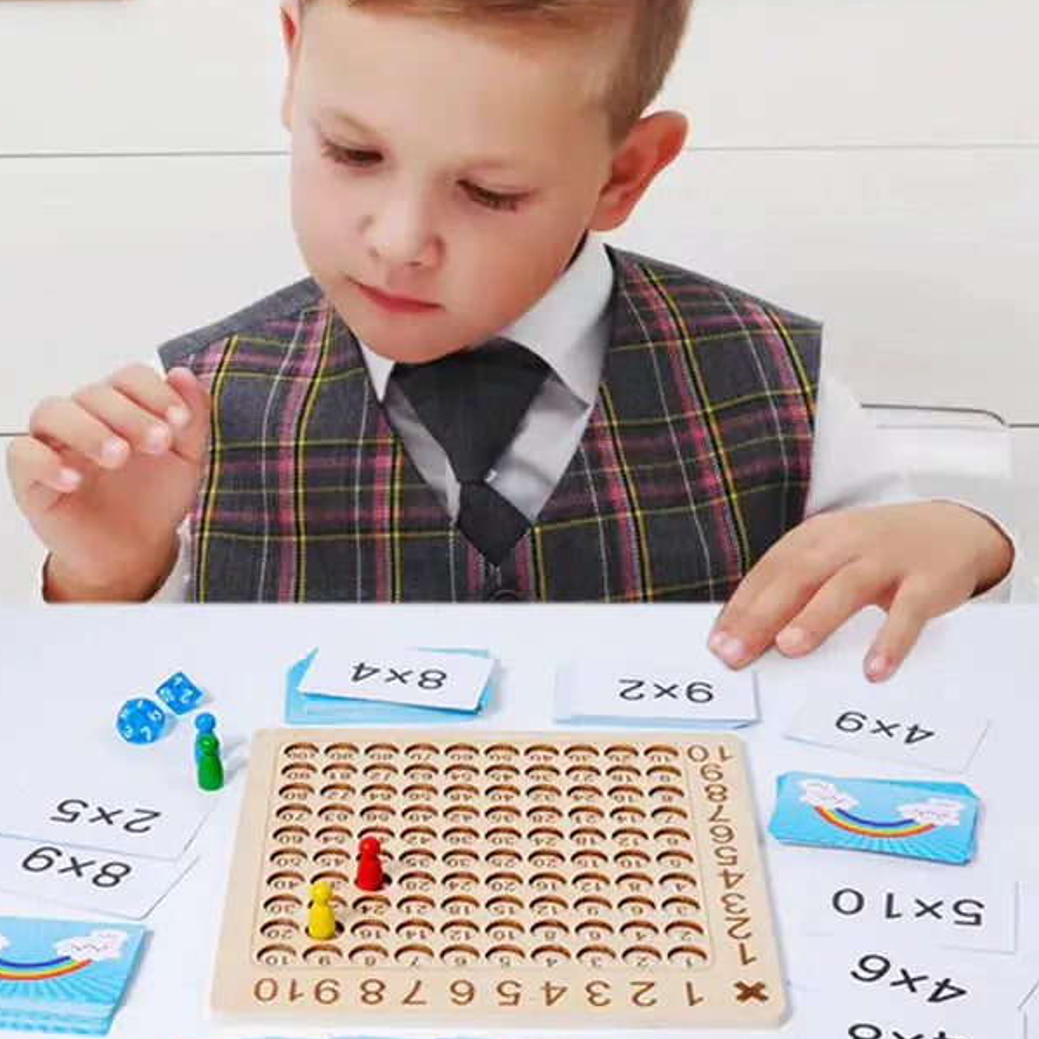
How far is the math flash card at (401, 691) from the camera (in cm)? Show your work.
Opposite edges: (286, 685), (491, 685)
True size ~ 7.6 cm
Size in the image = 491 - 286 = 205 px
Focal length ~ 1780 px
Depth = focal length * true size / size in the image = 1780 * 7.6 / 205 = 66.0 cm
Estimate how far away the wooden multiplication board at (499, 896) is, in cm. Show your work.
Opposite edges: (225, 889), (770, 889)
True size ~ 16.0 cm
Size in the image = 770 - 225 = 545 px
Depth = focal length * true size / size in the image = 1780 * 16.0 / 545 = 52.3 cm
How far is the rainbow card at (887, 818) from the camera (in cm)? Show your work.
Opposite edges: (773, 809), (979, 826)
True size ~ 6.5 cm
Size in the image = sqrt((979 - 773)**2 + (826 - 809)**2) = 207 px
Depth = focal length * true size / size in the image = 1780 * 6.5 / 207 = 55.9 cm
